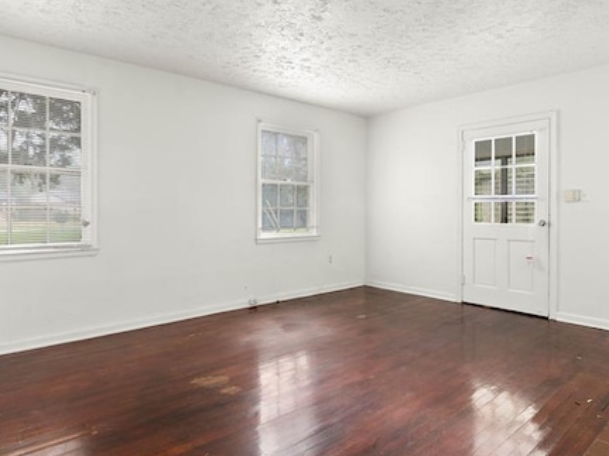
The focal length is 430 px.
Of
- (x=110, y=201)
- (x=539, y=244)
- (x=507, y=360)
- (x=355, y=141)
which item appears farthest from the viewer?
(x=355, y=141)

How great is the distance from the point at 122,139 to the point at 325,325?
9.00ft

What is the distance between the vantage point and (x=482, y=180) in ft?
17.5

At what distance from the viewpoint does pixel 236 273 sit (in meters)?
5.09

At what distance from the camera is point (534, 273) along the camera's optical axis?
15.9 ft

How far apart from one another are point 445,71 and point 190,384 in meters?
3.82

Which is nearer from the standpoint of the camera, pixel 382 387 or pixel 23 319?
pixel 382 387

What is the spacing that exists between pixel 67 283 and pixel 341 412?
9.00ft

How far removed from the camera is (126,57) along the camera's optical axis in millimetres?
3984

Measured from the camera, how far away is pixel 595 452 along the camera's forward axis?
219 cm

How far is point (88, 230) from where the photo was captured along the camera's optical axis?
3.96 metres

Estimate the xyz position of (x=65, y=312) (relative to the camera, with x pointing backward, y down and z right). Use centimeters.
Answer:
(-382, 76, -215)

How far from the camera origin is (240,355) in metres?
3.51

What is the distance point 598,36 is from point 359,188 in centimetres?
352

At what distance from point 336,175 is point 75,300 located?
3759 mm

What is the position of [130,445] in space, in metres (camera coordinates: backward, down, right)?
(-2.18, 1.10, -0.88)

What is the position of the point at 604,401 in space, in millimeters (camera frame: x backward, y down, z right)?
(-2745, 1080, 1862)

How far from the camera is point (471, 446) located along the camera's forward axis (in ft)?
7.26

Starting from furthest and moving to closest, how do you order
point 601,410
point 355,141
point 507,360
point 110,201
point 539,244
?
1. point 355,141
2. point 539,244
3. point 110,201
4. point 507,360
5. point 601,410

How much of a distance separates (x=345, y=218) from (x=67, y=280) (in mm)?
3793

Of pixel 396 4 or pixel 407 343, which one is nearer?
pixel 396 4

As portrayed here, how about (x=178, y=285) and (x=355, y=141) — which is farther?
(x=355, y=141)

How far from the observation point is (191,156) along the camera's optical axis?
4.64m
